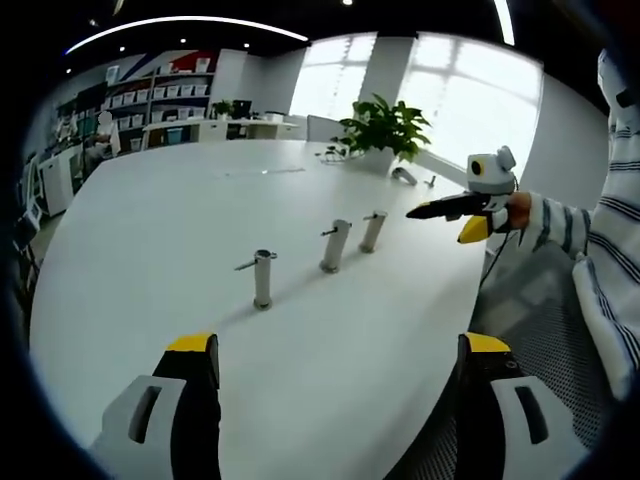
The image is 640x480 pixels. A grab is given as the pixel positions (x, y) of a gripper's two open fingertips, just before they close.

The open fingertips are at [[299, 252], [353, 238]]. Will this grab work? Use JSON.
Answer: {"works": true}

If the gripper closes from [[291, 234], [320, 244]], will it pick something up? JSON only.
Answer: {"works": false, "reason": "misses"}

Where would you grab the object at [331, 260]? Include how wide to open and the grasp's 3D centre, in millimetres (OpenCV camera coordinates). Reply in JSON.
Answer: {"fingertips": [[323, 238], [343, 254]], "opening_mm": 36, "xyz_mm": [0, 1, 248]}

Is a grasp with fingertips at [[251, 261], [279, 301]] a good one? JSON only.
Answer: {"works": true}

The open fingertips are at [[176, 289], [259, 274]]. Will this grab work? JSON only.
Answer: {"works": false, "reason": "finger_hits_object"}

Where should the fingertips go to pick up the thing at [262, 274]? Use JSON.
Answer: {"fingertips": [[235, 274], [289, 284]]}

